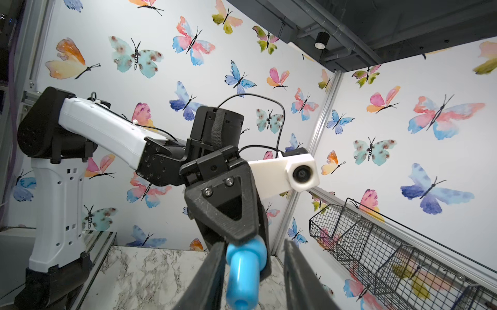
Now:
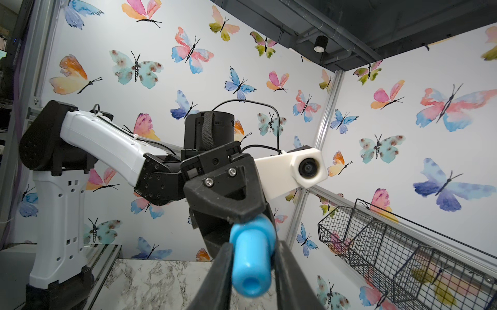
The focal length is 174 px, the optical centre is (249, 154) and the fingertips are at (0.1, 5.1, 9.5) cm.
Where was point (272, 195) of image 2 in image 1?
[267, 196]
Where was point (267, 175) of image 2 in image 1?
[262, 179]
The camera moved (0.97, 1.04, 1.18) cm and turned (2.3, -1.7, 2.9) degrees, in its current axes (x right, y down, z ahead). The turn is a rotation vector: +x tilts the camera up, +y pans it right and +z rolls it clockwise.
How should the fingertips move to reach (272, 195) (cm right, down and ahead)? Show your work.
Match in image 1: (267, 196)
Lens distortion: small
With the camera's turn undone = (267, 196) rotated by (-2.3, 1.7, -2.9) degrees = (275, 203)
Shift in y = 203 - 195 = 8 px, too small to triangulate
Depth ≈ 17.4 cm
Right of the camera ≈ 2.3 cm
Down from the camera ≈ 3.9 cm
Offset = (right, down, depth) - fingertips = (2.3, 3.9, 17.4) - (0.1, 5.1, 9.5) = (2.2, -1.2, 7.9) cm
Between the fingers? no
